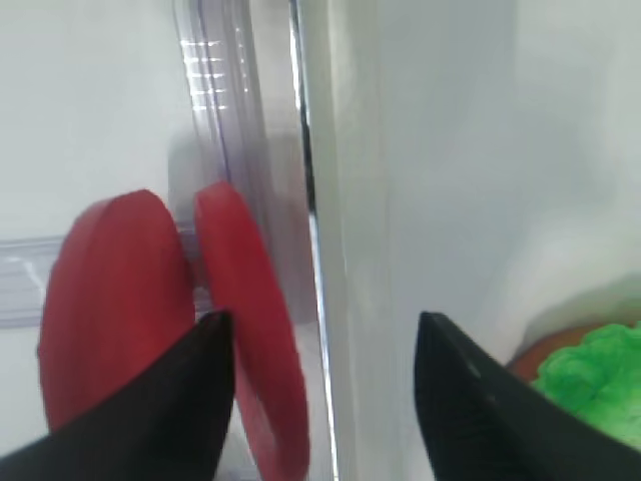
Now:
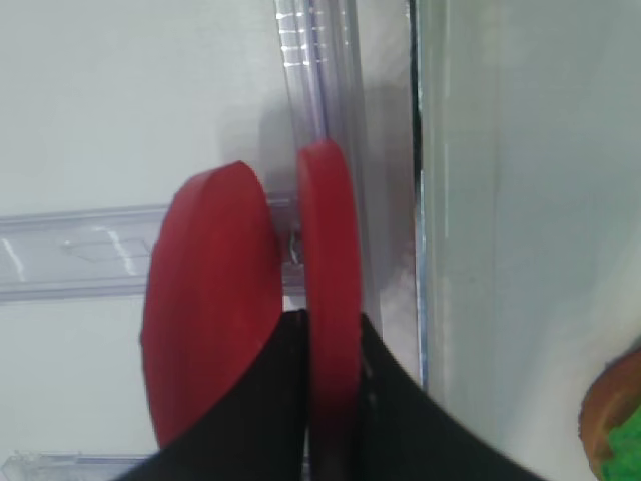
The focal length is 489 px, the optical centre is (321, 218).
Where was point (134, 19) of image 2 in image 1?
[45, 58]
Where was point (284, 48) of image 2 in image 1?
[193, 93]
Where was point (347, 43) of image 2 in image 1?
[247, 91]
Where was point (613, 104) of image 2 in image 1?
[477, 142]
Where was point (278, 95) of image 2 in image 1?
[188, 132]
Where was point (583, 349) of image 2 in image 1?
hidden
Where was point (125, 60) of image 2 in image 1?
[36, 96]
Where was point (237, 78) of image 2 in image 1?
[147, 115]
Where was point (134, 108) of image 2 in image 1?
[44, 142]
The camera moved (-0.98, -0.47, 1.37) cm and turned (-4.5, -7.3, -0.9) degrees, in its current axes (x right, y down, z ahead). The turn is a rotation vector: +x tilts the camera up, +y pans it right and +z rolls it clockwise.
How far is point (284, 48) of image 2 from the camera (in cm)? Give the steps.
Match in image 1: (193, 93)
Lens distortion: small
With the camera's turn undone = (193, 93) rotated by (4.5, 7.3, 0.9) degrees = (258, 53)
Parallax in x = 258 - 284 = -26 px
Pixels from centre = 258 - 321 = -63 px
Depth = (focal length * move right - pixels from centre * move ahead) / parallax = (489 * (-0.98) - (-63) * 1.37) / (-26) = (-479.22 - (-86.31)) / (-26) = -392.91 / (-26) = 15.1 cm
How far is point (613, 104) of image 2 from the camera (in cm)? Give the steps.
Match in image 1: (477, 142)
Lens distortion: small
With the camera's turn undone = (477, 142) rotated by (4.5, 7.3, 0.9) degrees = (554, 100)
Parallax in x = 554 - 613 = -59 px
Pixels from centre = 554 - 321 = 233 px
Depth = (focal length * move right - pixels from centre * move ahead) / parallax = (489 * (-0.98) - 233 * 1.37) / (-59) = (-479.22 - 319.21) / (-59) = -798.43 / (-59) = 13.5 cm
